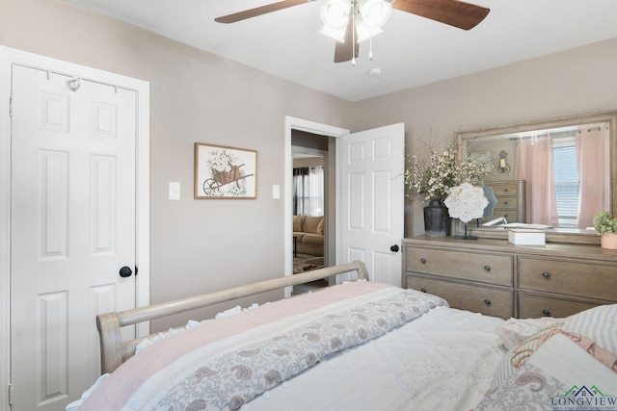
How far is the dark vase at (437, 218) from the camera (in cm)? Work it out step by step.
Endpoints: (436, 199), (436, 237)
True span ≈ 33.5 cm
Apparent span = 237 - 199 = 38 px
Focal length ≈ 320 px
Distance = focal length × true span / apparent span = 320 × 33.5 / 38 = 282.1 cm
